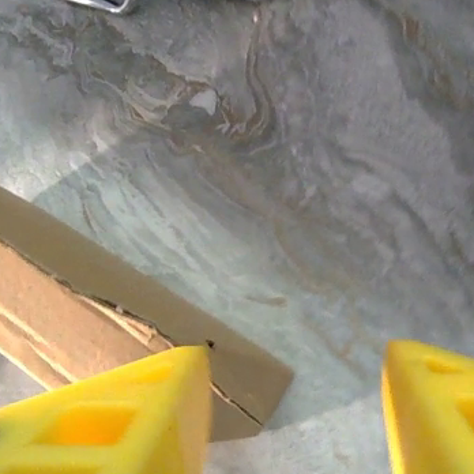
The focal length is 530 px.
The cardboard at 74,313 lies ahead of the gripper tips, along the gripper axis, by 59 mm.
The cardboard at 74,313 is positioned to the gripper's left.
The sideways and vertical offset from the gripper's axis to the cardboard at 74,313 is 68 mm to the left and 38 mm down.
